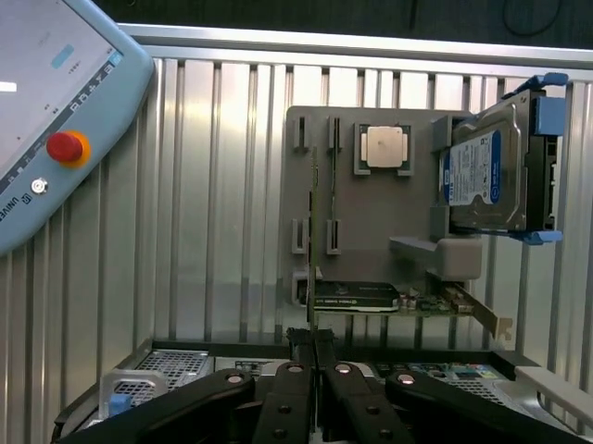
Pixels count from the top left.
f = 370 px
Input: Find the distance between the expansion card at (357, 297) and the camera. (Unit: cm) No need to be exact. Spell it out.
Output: thirty-three centimetres
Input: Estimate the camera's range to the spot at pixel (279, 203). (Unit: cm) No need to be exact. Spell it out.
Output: forty-one centimetres
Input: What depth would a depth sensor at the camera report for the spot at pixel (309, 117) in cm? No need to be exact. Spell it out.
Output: forty centimetres
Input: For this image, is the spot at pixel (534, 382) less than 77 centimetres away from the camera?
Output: yes
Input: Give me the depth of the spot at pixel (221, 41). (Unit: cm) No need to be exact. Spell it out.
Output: forty centimetres
